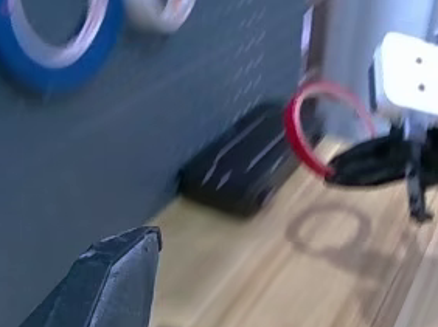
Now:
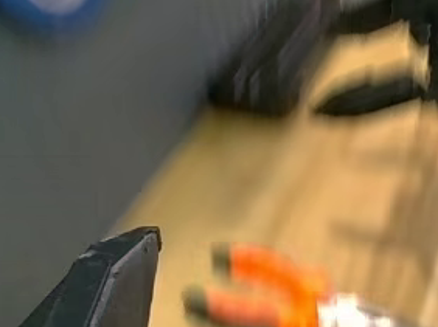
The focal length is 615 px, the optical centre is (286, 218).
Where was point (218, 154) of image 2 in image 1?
[176, 240]
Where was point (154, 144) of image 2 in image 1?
[115, 219]
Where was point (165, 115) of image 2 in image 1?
[131, 193]
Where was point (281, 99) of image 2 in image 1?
[247, 198]
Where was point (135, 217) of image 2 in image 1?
hidden
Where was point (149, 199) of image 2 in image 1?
hidden
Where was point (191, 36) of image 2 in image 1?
[172, 125]
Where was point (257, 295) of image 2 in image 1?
out of view
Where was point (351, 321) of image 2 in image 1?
out of view
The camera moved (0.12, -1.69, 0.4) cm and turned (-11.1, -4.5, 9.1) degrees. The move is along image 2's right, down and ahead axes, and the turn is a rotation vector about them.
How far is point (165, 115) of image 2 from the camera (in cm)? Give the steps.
Same point in image 1: (131, 193)
Lens distortion: small
Corrected for the turn = (131, 193) rotated by (11.1, 4.5, -9.1) degrees = (167, 95)
Parallax in y = 95 − 115 = -20 px
Pixels from centre = 95 − 218 = -123 px
Depth = (focal length × move down − pixels from centre × move ahead) ÷ parallax = (615 × (-1.69) − (-123) × 0.4) ÷ (-20) = (-1039.35 − (-49.2)) ÷ (-20) = -990.15 ÷ (-20) = 49.5 cm
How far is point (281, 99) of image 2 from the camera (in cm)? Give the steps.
Same point in image 1: (247, 198)
Lens distortion: small
Corrected for the turn = (247, 198) rotated by (11.1, 4.5, -9.1) degrees = (283, 80)
Parallax in y = 80 − 99 = -19 px
Pixels from centre = 80 − 218 = -138 px
Depth = (focal length × move down − pixels from centre × move ahead) ÷ parallax = (615 × (-1.69) − (-138) × 0.4) ÷ (-19) = (-1039.35 − (-55.2)) ÷ (-19) = -984.15 ÷ (-19) = 51.8 cm
